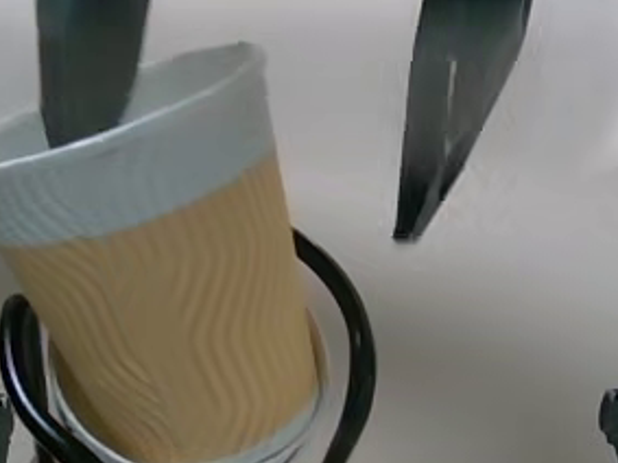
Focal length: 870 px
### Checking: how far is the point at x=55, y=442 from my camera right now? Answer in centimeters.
18.1 centimeters.

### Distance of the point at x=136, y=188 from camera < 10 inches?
Yes.

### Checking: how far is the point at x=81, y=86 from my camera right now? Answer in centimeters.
17.6 centimeters.

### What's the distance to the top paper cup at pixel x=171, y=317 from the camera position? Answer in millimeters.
176 millimeters.

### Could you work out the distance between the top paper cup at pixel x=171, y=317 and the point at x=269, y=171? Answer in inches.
1.4 inches.

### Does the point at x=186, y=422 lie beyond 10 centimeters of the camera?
Yes.

